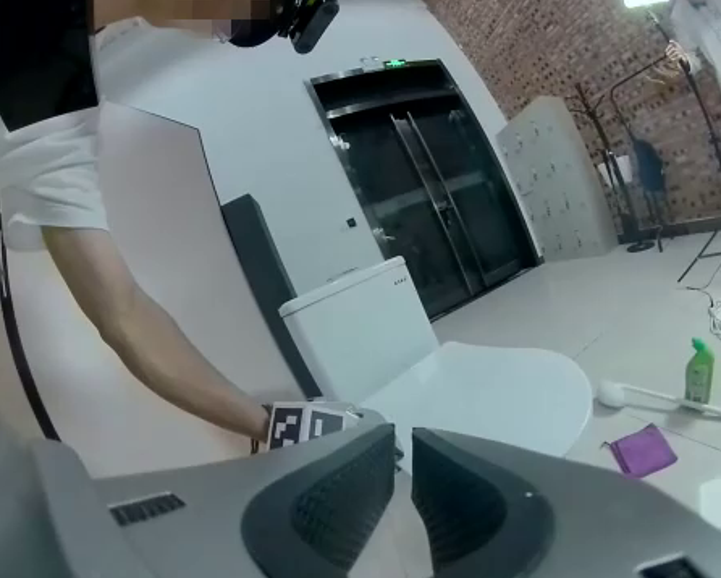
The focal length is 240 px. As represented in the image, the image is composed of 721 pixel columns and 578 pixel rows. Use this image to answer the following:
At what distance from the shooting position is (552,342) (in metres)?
1.06

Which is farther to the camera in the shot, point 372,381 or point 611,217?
point 611,217

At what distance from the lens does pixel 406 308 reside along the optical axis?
670 mm

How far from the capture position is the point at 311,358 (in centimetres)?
56.6

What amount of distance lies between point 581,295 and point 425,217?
1859 mm

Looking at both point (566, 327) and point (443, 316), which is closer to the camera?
point (566, 327)

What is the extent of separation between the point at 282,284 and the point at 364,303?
24.80 inches

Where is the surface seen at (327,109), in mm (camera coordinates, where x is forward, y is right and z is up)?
(2636, -458, 2149)

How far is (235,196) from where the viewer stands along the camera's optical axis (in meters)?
2.47

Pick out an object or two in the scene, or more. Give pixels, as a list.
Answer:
- lid (508,392)

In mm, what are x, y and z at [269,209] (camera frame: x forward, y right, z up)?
(2500, -961, 824)

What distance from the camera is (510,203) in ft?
8.95

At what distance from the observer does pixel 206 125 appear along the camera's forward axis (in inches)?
96.42

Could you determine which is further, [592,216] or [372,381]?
[592,216]

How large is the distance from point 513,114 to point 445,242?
6.958ft

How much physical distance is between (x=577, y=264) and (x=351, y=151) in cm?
282.6

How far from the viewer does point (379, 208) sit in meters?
2.71

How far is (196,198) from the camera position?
1.01 m
